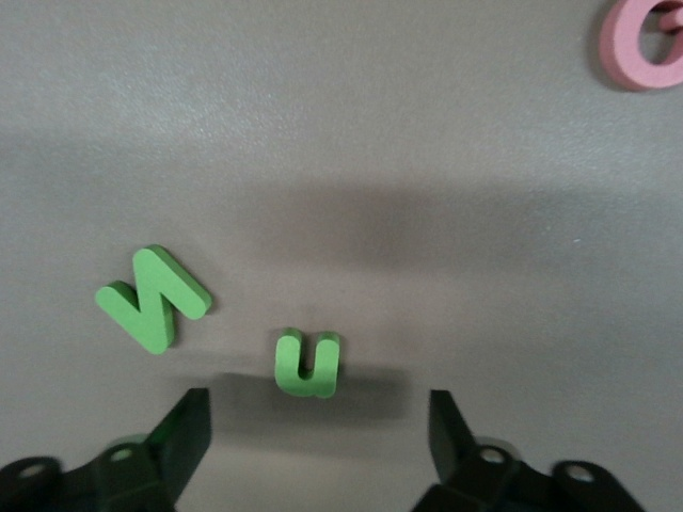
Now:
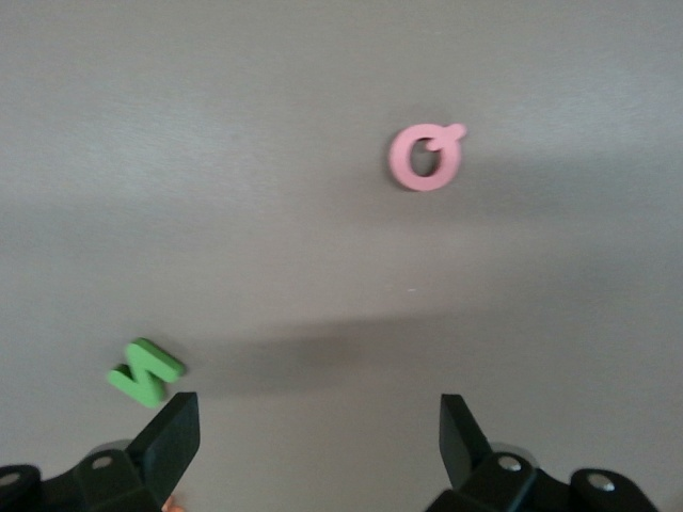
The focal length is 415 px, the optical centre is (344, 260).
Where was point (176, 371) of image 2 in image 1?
[203, 304]
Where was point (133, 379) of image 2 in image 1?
[138, 305]
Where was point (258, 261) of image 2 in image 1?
[365, 158]
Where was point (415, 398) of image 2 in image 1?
[539, 400]
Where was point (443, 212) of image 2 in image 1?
[654, 133]
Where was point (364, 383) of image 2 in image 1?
[474, 367]
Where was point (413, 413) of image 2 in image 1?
[530, 420]
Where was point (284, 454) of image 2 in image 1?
[334, 451]
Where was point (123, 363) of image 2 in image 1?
[126, 280]
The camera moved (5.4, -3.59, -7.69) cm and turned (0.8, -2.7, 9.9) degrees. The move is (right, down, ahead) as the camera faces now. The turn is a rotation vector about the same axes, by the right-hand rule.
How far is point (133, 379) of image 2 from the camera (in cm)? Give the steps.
In image 1: (138, 305)
Lens distortion: small
Corrected for the turn = (138, 305) rotated by (-0.8, 2.7, -9.9) degrees = (172, 342)
Disparity in x = 172 - 133 = 39 px
Pixels from centre = 172 - 344 = -172 px
Depth = (focal length * move right - pixels from centre * move ahead) / disparity = (415 * 5.4 - (-172) * (-7.69)) / 39 = (2241 - 1322.68) / 39 = 918.32 / 39 = 23.5 cm
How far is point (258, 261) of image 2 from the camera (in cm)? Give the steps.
In image 1: (365, 158)
Lens distortion: small
Corrected for the turn = (365, 158) rotated by (-0.8, 2.7, -9.9) degrees = (367, 160)
Disparity in x = 367 - 258 = 109 px
Pixels from centre = 367 - 344 = 23 px
Depth = (focal length * move right - pixels from centre * move ahead) / disparity = (415 * 5.4 - 23 * (-7.69)) / 109 = (2241 - (-176.87)) / 109 = 2417.87 / 109 = 22.2 cm
